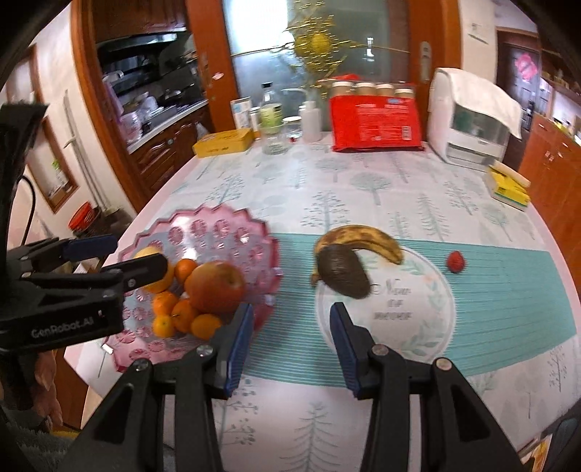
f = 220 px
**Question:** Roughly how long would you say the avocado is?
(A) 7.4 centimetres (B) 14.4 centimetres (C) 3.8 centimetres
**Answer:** (A) 7.4 centimetres

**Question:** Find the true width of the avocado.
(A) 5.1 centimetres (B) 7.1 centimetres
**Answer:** (A) 5.1 centimetres

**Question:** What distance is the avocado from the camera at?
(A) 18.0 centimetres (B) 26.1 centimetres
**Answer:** (B) 26.1 centimetres

